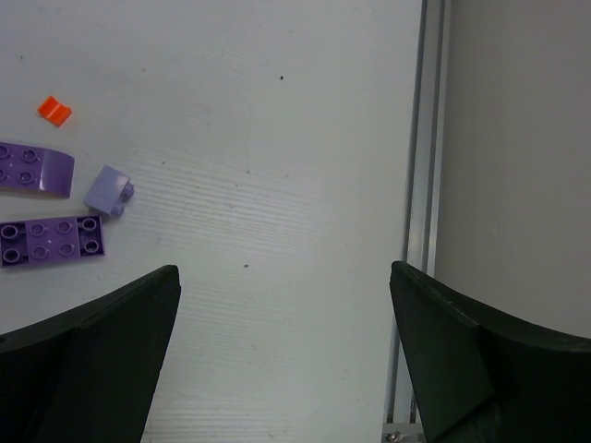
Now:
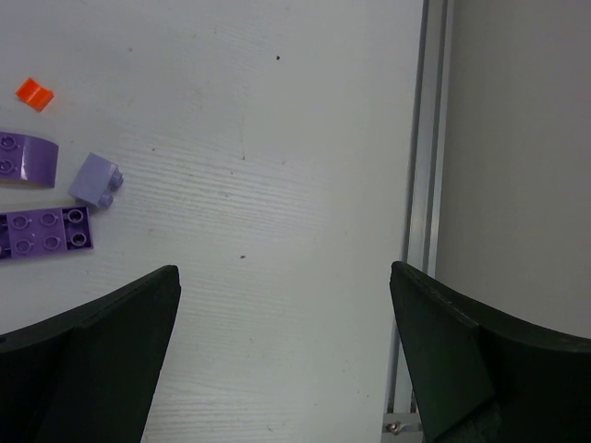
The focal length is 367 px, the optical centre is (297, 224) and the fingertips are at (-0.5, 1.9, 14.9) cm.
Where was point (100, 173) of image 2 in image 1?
[113, 184]
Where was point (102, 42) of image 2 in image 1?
[116, 63]
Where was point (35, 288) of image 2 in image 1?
[49, 293]
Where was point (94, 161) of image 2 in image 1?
[108, 173]
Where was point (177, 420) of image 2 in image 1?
[181, 424]
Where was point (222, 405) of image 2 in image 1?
[224, 411]
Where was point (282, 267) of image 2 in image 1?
[284, 276]
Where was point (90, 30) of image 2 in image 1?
[107, 53]
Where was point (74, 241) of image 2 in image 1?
[87, 248]
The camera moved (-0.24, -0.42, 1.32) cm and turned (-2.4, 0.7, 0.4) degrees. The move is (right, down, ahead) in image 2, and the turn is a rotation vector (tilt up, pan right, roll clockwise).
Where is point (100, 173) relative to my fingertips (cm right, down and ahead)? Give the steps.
Same point in image 1: (113, 184)
Lens distortion: small
With the camera's turn undone = (113, 184) rotated by (2.4, -0.7, -0.4) degrees = (106, 169)
Shift in x = 106 - 100 = 6 px, too small to triangulate
Depth by eye ≈ 24.7 cm
Right of the camera ≈ -13.4 cm
Down from the camera ≈ -3.5 cm
Offset = (right, down, depth) - fingertips = (-13.4, -3.5, 24.7) - (-0.5, 1.9, 14.9) = (-12.9, -5.4, 9.8) cm
Between the fingers? no
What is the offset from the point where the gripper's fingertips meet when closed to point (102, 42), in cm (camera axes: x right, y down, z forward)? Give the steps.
Same point in image 1: (116, 63)
Lens distortion: small
With the camera's turn undone = (116, 63) rotated by (2.4, -0.7, -0.4) degrees = (106, 45)
Shift in x = 106 - 102 = 4 px, too small to triangulate
Depth by eye ≈ 28.4 cm
Right of the camera ≈ -15.4 cm
Down from the camera ≈ -14.3 cm
Offset = (right, down, depth) - fingertips = (-15.4, -14.3, 28.4) - (-0.5, 1.9, 14.9) = (-14.9, -16.2, 13.5) cm
Between the fingers? no
